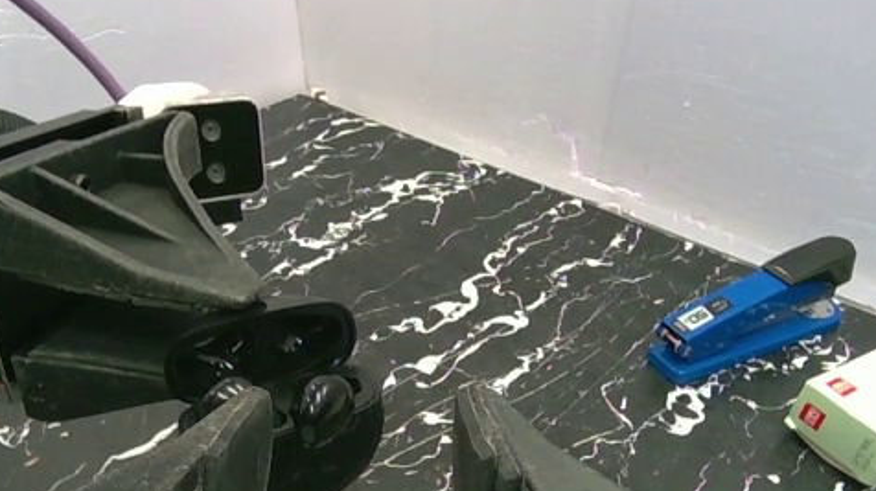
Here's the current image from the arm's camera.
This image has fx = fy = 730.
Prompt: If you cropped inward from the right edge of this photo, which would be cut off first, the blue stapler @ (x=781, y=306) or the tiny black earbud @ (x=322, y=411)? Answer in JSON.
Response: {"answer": "the blue stapler"}

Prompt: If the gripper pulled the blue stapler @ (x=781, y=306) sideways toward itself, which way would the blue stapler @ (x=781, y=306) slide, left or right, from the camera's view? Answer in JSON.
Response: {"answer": "left"}

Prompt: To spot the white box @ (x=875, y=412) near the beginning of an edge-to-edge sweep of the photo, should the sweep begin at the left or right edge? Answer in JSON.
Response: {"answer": "right"}

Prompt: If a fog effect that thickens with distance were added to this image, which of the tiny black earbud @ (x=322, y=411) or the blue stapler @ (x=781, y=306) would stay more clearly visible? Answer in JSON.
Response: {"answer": "the tiny black earbud"}

